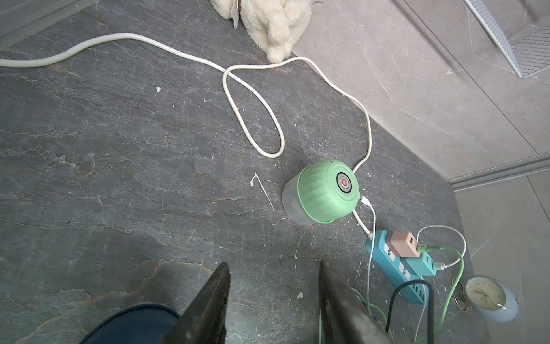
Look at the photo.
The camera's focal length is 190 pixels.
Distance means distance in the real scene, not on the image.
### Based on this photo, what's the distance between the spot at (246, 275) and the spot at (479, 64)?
70.4 centimeters

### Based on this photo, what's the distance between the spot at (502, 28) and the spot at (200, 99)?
66.2 centimeters

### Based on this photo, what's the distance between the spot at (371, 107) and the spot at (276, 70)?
36.1 centimeters

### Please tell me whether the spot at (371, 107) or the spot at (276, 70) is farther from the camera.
The spot at (371, 107)

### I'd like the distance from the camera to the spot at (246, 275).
28.2 centimeters

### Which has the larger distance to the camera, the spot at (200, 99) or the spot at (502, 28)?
The spot at (502, 28)

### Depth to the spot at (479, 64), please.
47.5 centimeters

